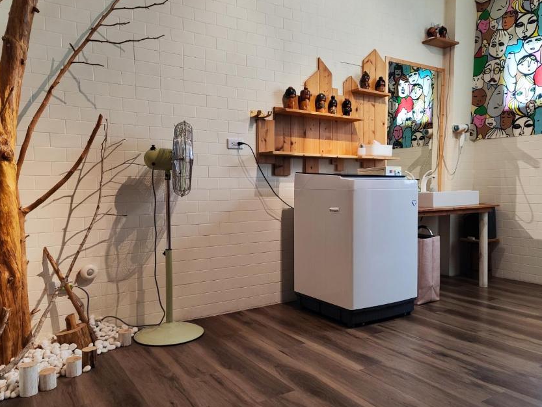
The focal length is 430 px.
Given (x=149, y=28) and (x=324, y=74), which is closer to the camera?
(x=149, y=28)

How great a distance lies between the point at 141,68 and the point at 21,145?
0.90 metres

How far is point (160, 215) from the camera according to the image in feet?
10.0

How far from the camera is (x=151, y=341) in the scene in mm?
2637

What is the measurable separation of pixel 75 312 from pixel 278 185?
173cm

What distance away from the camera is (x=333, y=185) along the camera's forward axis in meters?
2.96

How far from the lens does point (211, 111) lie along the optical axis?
3.22 meters

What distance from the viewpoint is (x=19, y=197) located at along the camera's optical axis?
238cm

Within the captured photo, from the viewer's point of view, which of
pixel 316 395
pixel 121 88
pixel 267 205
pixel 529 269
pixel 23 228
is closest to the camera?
pixel 316 395

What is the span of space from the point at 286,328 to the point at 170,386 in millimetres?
1020

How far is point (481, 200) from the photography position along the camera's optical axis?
4.63 m

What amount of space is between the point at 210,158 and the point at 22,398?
1.85m

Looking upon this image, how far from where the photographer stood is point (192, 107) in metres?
3.15

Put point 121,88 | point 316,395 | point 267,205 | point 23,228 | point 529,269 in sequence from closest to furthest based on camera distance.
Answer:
point 316,395, point 23,228, point 121,88, point 267,205, point 529,269

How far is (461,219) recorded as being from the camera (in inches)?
182

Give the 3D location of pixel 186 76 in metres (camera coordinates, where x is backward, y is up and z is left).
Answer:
(-3.13, 0.90, 0.60)

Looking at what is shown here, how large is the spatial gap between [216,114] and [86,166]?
3.22ft

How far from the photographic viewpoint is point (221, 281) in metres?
3.29

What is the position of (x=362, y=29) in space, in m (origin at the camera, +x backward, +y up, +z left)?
(-3.95, 1.59, -0.84)

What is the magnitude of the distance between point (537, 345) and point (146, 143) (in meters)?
2.79

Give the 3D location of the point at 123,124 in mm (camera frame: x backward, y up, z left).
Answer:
(-2916, 519, 969)

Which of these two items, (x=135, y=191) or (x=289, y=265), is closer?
(x=135, y=191)

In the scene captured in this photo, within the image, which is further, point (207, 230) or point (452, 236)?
point (452, 236)
